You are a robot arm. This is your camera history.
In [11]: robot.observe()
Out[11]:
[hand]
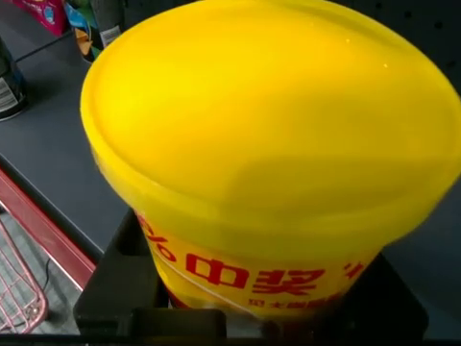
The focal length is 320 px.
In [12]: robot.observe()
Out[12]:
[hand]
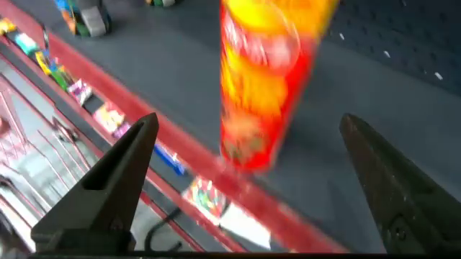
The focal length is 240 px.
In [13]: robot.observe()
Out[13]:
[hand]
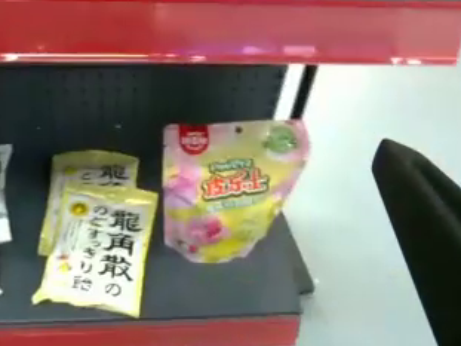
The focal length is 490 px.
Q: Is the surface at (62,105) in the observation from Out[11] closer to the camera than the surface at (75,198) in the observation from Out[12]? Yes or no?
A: No
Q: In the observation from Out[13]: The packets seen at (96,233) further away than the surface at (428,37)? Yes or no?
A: Yes
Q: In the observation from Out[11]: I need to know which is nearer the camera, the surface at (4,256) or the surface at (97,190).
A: The surface at (97,190)
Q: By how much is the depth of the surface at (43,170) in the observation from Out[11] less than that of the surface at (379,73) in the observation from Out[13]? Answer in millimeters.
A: 1710 mm
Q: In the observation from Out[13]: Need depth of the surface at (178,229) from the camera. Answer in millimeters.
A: Roughly 638 mm
